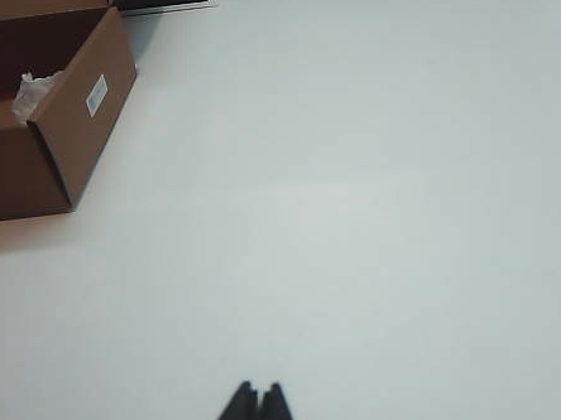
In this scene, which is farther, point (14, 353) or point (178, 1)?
point (178, 1)

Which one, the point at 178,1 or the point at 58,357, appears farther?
the point at 178,1

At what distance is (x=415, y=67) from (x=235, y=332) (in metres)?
0.268

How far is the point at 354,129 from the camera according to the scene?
1.248 feet

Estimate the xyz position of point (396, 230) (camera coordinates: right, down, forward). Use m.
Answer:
(0.061, 0.011, 0.299)

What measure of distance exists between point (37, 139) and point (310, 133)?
16.5 cm

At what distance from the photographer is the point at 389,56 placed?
0.456 meters

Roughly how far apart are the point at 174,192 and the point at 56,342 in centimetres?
11.4

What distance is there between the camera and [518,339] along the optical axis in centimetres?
23.7

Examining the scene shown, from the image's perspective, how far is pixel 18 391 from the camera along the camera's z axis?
26.0 cm

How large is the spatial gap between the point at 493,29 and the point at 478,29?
0.48 inches

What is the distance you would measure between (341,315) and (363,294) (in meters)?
0.016

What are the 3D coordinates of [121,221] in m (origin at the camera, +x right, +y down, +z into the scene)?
(-0.092, 0.006, 0.342)

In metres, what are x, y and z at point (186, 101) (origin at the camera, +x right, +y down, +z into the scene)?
(-0.073, -0.084, 0.447)

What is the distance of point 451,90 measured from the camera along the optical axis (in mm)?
399

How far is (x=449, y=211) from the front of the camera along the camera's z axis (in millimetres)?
304

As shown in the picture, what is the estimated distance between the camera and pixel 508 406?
0.708 feet

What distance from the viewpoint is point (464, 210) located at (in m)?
0.302

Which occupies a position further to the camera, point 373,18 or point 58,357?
point 373,18

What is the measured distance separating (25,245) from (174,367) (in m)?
0.137

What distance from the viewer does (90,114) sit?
39.0 centimetres

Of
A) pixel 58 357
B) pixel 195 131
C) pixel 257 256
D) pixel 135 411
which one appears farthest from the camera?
pixel 195 131

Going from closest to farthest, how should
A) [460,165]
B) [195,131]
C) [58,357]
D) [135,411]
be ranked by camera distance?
[135,411] → [58,357] → [460,165] → [195,131]
